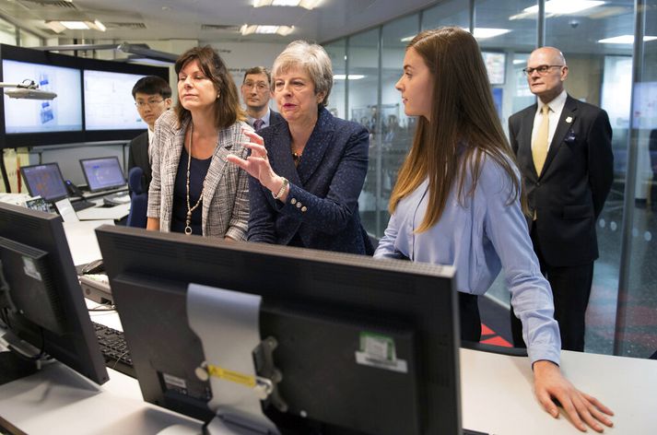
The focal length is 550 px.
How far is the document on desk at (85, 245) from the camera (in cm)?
299.8
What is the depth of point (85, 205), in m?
4.445
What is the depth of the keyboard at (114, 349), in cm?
147.0
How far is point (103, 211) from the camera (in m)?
4.086
